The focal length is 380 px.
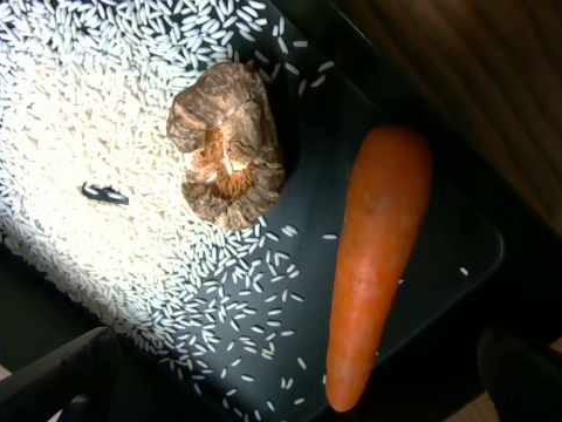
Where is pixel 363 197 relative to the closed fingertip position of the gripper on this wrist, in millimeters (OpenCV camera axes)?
(27, -39, 44)

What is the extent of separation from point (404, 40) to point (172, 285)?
15.3 cm

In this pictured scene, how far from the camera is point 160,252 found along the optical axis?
0.611ft

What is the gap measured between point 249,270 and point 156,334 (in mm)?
63

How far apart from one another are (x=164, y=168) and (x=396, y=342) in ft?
0.458

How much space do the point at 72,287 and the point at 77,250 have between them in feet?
0.070

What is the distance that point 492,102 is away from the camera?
0.508ft

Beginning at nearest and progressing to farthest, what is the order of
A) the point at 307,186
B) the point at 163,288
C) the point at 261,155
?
the point at 261,155, the point at 307,186, the point at 163,288

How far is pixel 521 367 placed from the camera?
75 millimetres

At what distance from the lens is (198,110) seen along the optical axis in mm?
139

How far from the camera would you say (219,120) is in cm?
14.1

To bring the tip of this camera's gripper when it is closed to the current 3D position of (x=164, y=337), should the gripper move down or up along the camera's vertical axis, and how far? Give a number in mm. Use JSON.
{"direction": "down", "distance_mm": 31}

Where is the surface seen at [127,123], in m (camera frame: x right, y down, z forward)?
(-0.068, -0.039, 0.171)

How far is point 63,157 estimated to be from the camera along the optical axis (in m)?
0.178

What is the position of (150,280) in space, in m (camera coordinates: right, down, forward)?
(-0.064, 0.034, 0.191)

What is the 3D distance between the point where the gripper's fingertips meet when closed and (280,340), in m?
0.103

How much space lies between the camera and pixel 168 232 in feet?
0.601

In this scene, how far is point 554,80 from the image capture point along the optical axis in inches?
5.90

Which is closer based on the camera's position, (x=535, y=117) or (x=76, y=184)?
(x=535, y=117)

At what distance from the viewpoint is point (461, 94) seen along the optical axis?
15.5 centimetres

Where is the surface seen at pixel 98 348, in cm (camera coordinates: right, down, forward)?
(-4.1, 3.1, 8.7)

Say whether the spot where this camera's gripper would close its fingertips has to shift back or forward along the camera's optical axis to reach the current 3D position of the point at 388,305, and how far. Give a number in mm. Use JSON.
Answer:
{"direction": "forward", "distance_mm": 58}

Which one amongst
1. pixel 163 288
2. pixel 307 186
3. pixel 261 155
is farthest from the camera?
pixel 163 288

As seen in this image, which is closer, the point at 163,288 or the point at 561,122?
the point at 561,122

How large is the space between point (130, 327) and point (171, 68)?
0.129 meters

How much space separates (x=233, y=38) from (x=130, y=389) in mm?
173
